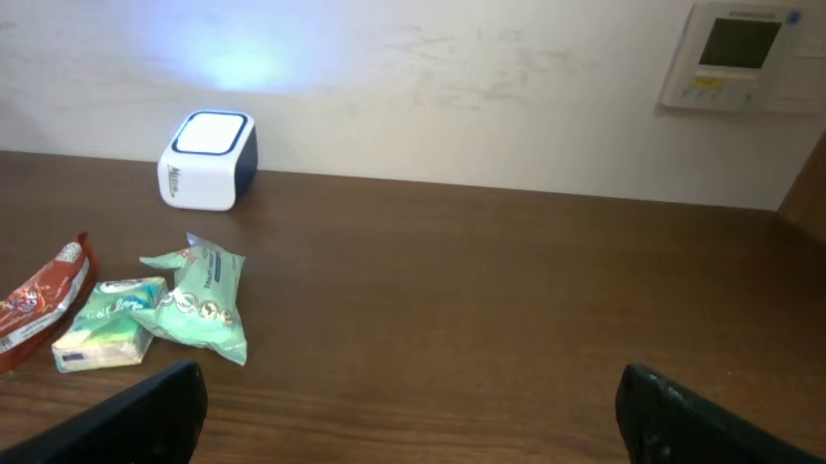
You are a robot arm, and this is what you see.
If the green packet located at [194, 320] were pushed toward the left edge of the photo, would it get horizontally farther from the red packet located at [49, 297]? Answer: No.
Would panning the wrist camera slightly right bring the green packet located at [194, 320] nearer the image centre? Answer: No.
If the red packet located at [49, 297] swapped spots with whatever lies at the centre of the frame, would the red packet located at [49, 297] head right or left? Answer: Right.
